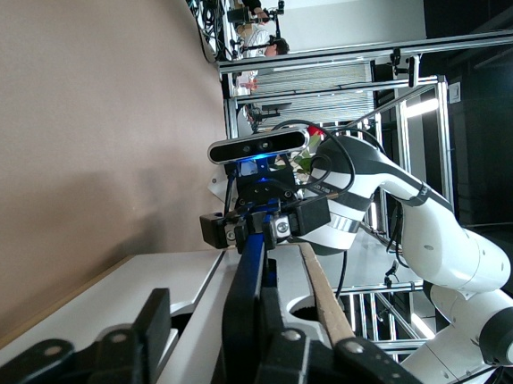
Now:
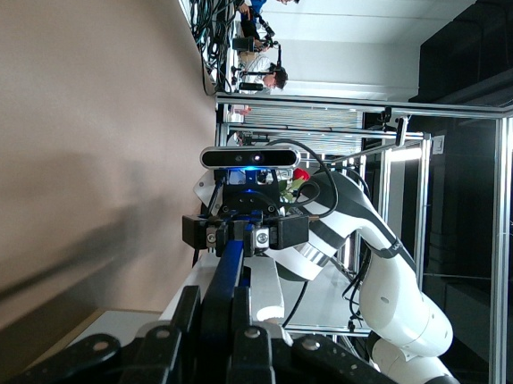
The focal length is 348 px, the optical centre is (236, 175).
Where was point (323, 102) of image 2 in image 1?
[328, 54]
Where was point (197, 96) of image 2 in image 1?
[200, 64]
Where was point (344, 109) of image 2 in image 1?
[351, 58]
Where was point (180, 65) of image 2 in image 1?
[176, 26]
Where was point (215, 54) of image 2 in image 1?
[211, 20]
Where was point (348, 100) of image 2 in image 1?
[353, 48]
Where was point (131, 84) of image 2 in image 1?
[127, 32]
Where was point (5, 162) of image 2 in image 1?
[6, 81]
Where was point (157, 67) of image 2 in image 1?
[152, 21]
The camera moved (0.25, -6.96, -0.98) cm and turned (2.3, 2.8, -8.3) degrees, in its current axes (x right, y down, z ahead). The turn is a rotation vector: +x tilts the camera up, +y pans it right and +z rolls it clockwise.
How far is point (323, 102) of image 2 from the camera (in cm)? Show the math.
Same point in image 1: (328, 54)
Lens distortion: small
With the camera's turn undone = (328, 54) rotated by (-2.3, -2.8, 8.3) degrees = (324, 84)
Shift in y = 84 − 102 = -18 px
Pixels from centre = 84 − 175 = -91 px
Depth = (focal length × move down − pixels from centre × move ahead) / shift = (348 × (-6.96) − (-91) × (-0.98)) / (-18) = (-2422.08 − 89.18) / (-18) = -2511.26 / (-18) = 139.5 cm
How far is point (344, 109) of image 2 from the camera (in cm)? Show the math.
Same point in image 1: (351, 58)
Lens distortion: small
With the camera's turn undone = (351, 58) rotated by (-2.3, -2.8, 8.3) degrees = (345, 91)
Shift in y = 91 − 109 = -18 px
Pixels from centre = 91 − 175 = -84 px
Depth = (focal length × move down − pixels from centre × move ahead) / shift = (348 × (-6.96) − (-84) × (-0.98)) / (-18) = (-2422.08 − 82.32) / (-18) = -2504.4 / (-18) = 139.1 cm
